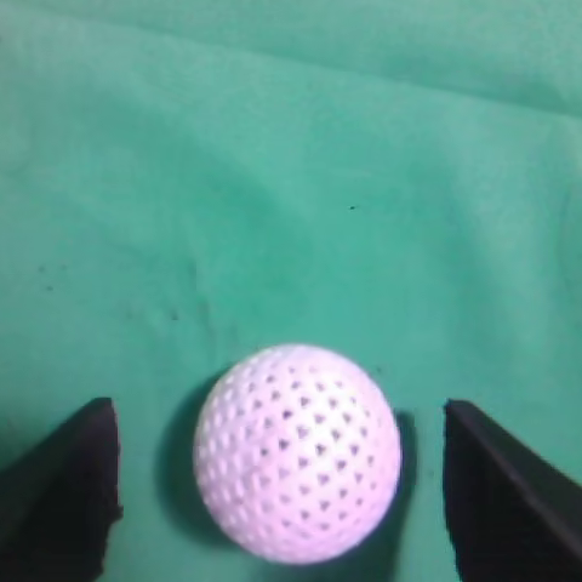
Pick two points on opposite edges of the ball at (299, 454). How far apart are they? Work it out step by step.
True span ≈ 4.0 cm
Endpoints: (194, 436), (398, 471)
Span in pixels = √((398 − 194)² + (471 − 436)²) = 207 px
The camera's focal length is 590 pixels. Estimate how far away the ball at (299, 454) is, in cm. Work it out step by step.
Depth = focal length × true span / span in pixels = 590 × 4.0 / 207 = 11.4 cm
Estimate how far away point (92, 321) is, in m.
0.138
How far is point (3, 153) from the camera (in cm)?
13.2
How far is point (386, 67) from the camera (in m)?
0.135
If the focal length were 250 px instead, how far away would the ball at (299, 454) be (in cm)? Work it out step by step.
Depth = focal length × true span / span in pixels = 250 × 4.0 / 207 = 4.8 cm
